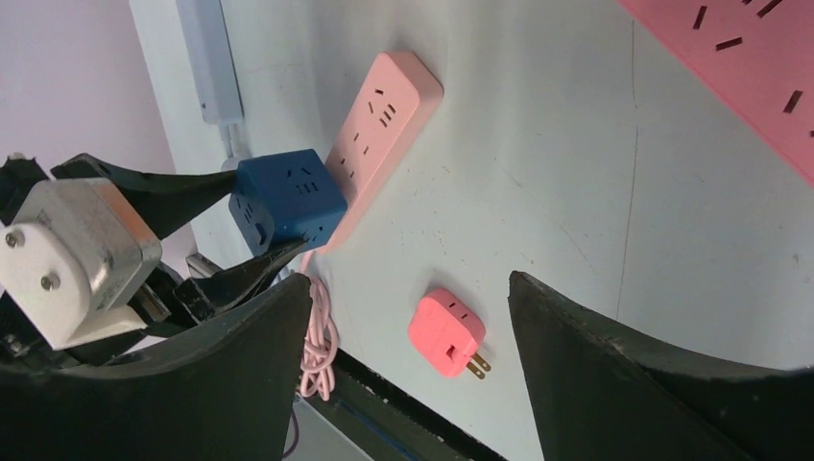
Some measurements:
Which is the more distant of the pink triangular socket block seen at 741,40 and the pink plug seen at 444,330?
the pink plug

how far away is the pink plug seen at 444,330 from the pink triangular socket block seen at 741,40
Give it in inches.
9.7 inches

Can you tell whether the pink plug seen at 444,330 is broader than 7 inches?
nope

